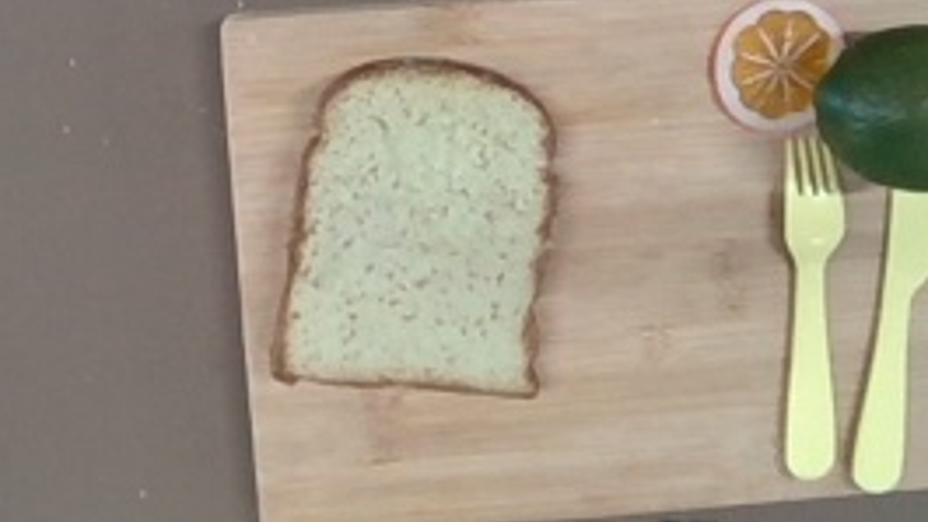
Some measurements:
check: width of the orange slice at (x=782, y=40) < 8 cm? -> yep
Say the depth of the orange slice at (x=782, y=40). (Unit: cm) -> 56.6 cm
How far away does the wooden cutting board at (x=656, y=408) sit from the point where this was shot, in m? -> 0.603 m
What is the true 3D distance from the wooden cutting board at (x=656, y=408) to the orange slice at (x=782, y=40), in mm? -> 173 mm
